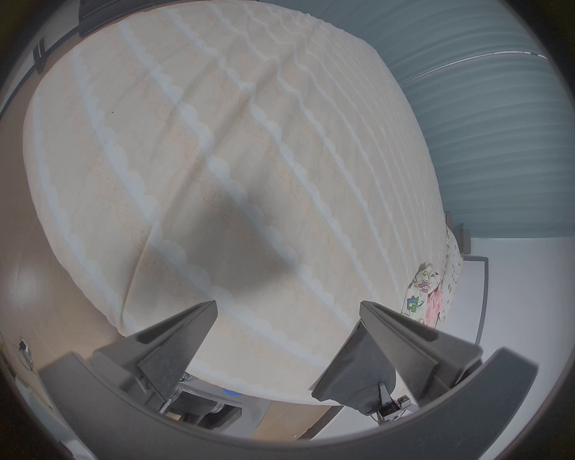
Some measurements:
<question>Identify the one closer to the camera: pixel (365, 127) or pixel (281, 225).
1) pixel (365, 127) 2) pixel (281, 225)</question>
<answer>2</answer>
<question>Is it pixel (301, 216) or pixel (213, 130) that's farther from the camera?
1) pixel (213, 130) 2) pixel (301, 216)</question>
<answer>2</answer>
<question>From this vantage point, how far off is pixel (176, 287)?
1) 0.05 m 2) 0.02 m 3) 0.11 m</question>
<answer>3</answer>
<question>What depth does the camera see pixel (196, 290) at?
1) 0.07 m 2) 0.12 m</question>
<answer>2</answer>
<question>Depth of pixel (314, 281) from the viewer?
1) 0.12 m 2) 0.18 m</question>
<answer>2</answer>
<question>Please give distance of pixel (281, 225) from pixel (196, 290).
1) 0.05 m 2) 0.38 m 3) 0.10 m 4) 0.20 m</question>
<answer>3</answer>
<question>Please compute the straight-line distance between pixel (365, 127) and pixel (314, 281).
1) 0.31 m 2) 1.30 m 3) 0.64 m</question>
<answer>1</answer>
